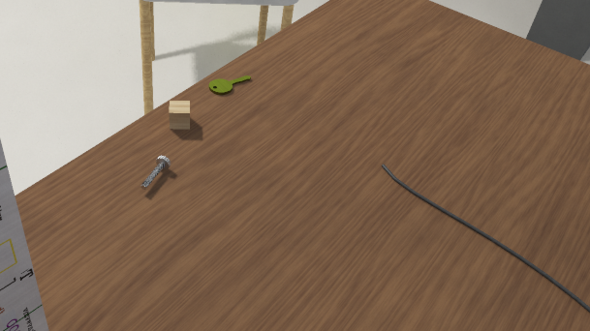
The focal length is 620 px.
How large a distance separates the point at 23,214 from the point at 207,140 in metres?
0.16

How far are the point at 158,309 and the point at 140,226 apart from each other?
74mm

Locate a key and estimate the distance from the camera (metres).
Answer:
[226,85], 0.596 metres

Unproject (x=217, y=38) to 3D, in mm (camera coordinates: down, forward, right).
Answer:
(-474, 2314, -290)

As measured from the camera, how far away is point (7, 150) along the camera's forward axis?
173.5 centimetres

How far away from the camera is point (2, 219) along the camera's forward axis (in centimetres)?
29.6

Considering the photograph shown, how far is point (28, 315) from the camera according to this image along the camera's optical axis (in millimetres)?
350

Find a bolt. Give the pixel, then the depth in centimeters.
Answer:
(161, 165), 49.6 centimeters

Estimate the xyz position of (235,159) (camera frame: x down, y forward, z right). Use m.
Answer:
(-0.005, 0.525, -0.050)

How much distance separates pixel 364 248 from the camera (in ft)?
1.54

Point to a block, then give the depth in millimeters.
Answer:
(179,114), 534 millimeters

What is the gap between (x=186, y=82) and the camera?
6.833 ft

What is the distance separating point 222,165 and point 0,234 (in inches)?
9.28

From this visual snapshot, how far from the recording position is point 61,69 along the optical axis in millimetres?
2051

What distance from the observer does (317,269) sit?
0.45 m

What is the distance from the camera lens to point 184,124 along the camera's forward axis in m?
0.54

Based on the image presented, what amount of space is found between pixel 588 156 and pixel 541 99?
0.09 m
